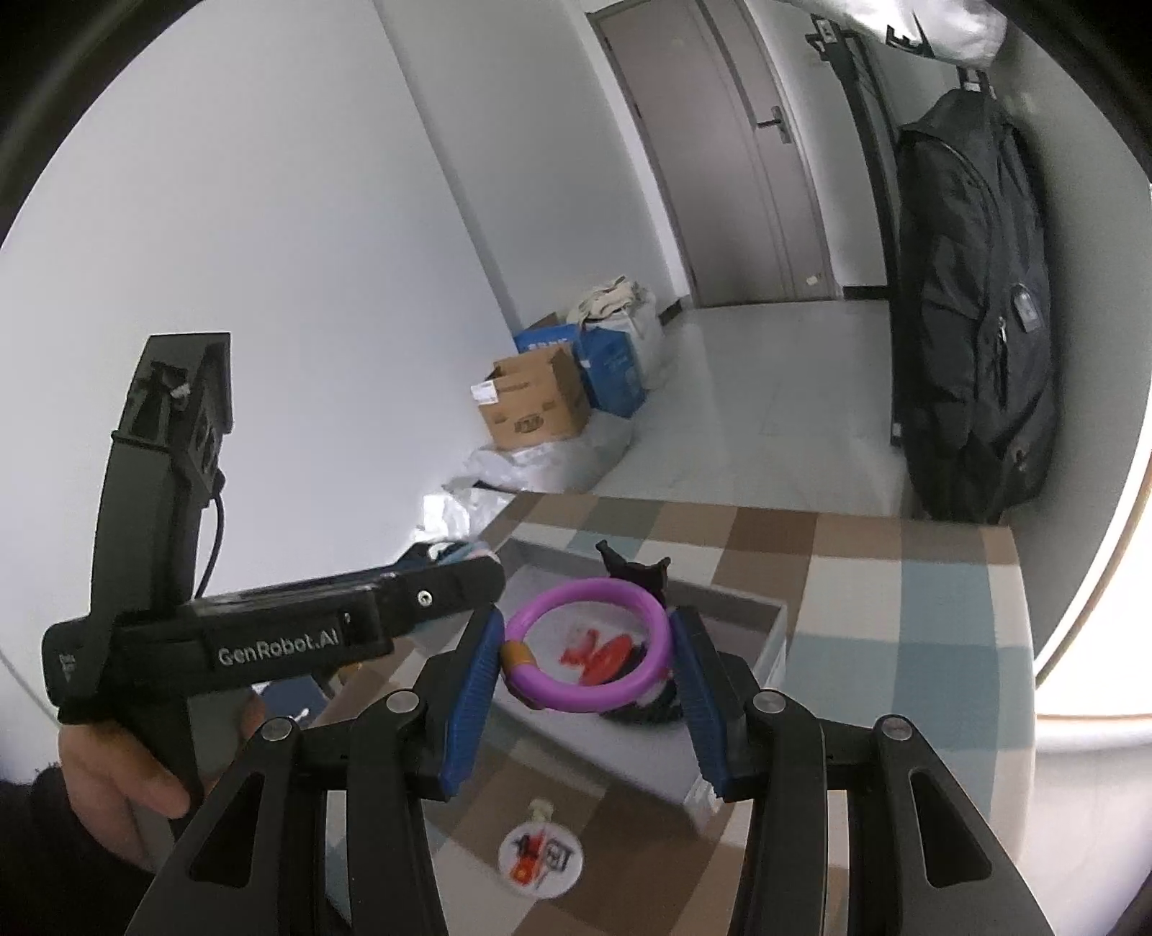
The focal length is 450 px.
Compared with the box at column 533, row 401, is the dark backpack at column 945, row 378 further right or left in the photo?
Right
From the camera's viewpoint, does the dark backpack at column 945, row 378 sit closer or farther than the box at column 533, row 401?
Closer
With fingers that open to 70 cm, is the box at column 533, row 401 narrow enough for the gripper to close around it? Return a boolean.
True
